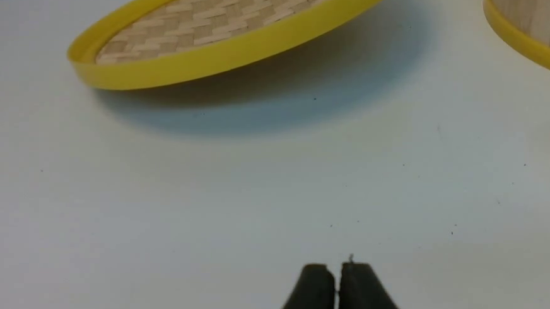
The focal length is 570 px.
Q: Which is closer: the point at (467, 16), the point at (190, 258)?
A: point at (190, 258)
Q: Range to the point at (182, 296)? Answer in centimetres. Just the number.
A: 28.3
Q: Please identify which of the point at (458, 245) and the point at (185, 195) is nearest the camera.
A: point at (458, 245)
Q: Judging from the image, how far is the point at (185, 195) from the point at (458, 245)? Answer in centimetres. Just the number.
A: 15.8
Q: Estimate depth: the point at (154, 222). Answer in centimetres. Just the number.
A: 32.4
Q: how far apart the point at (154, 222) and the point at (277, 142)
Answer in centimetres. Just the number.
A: 9.3
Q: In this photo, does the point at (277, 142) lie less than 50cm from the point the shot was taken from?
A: yes
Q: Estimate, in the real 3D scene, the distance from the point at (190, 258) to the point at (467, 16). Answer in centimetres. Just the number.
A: 31.3
